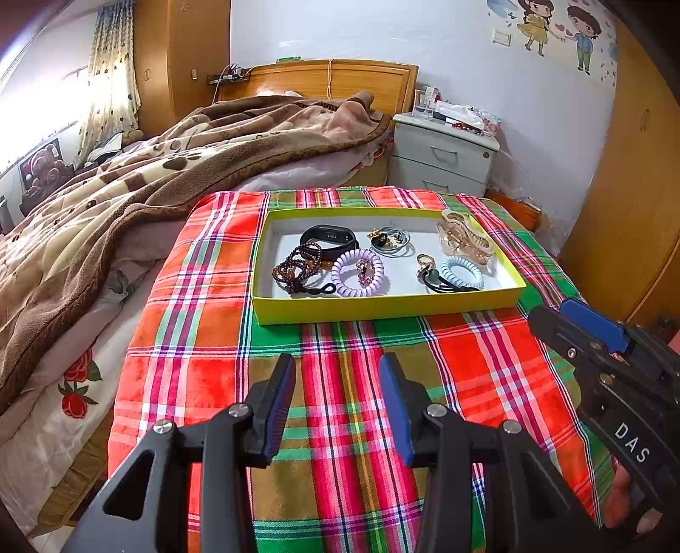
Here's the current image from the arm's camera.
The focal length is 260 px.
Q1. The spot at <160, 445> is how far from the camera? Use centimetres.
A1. 5.5 centimetres

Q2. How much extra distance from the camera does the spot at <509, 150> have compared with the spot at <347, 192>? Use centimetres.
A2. 56.2 centimetres

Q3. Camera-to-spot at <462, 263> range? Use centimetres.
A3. 28.9 centimetres

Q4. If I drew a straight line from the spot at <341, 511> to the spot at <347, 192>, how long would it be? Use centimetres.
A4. 41.5 centimetres

